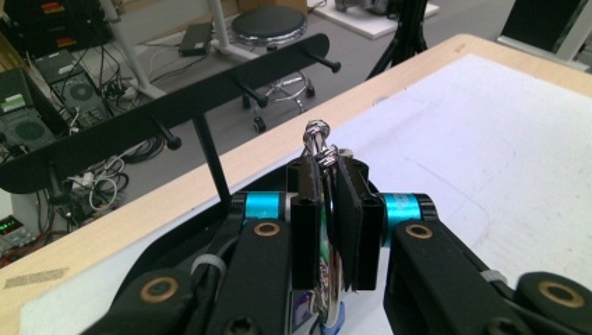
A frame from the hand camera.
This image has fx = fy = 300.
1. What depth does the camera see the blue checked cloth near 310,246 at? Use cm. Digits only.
Blue checked cloth not found.
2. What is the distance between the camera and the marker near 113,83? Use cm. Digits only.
Marker not found.
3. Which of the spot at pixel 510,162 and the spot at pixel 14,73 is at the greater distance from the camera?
spot at pixel 14,73
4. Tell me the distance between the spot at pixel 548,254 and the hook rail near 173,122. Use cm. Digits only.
38.3
